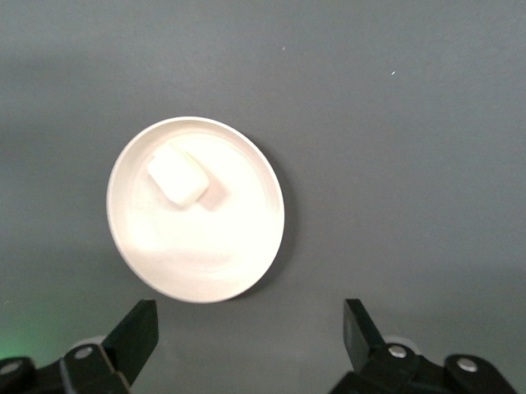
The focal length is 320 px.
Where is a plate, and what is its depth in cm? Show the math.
Pixel: (203, 252)
Edge pixels: (195, 117), (195, 301)
Apparent size = 301 - 117 = 184 px
Real size ≈ 19.5 cm
Distance from the camera = focal length * real size / apparent size = 320 * 19.5 / 184 = 33.9 cm
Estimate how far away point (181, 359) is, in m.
0.388
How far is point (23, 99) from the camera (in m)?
0.377
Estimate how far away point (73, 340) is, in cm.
41.5
